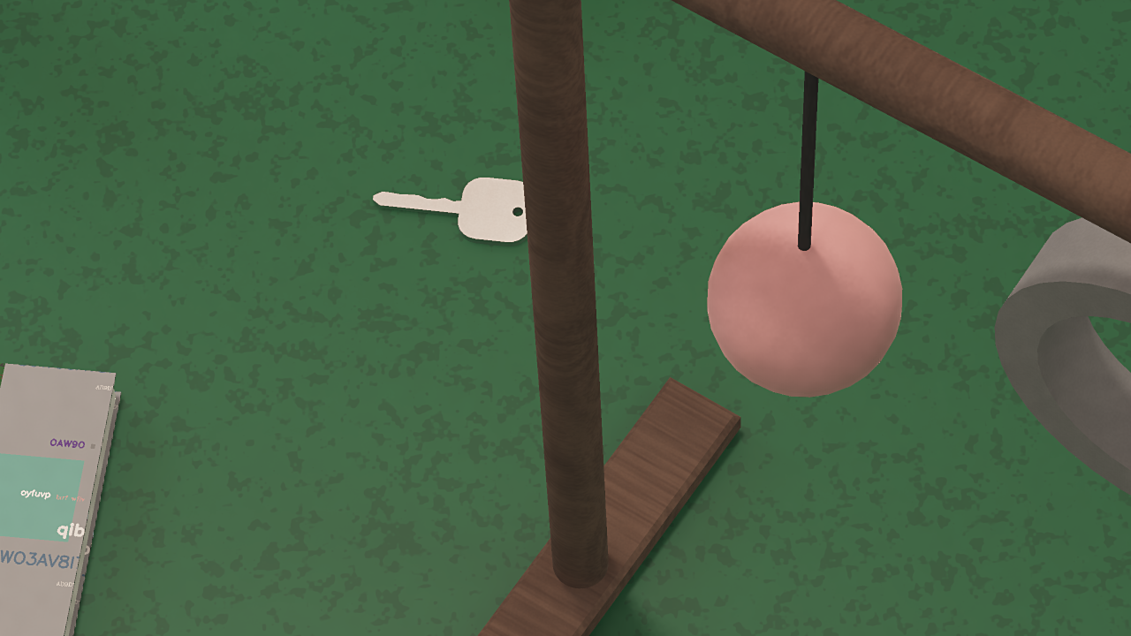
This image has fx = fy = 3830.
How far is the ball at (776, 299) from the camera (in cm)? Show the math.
Real span ≈ 5.4 cm
Edges: (708, 299), (901, 299)
Span in pixels = 901 − 708 = 193 px
Distance from the camera = focal length × real span ÷ span in pixels = 3830 × 5.4 ÷ 193 = 107.2 cm
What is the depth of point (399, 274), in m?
1.407
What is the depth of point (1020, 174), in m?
0.942
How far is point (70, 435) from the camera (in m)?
1.360
